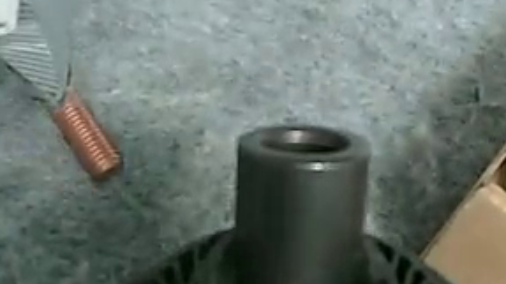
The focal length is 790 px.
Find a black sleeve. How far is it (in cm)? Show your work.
Pixel: (300, 189)
Endpoints: (237, 261), (369, 261)
Apparent size = 369 - 237 = 132 px
True size ≈ 2.0 cm
Depth = focal length * true size / apparent size = 790 * 2.0 / 132 = 12.0 cm
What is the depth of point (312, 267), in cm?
11.2
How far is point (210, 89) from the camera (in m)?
0.235
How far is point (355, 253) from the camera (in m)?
0.116
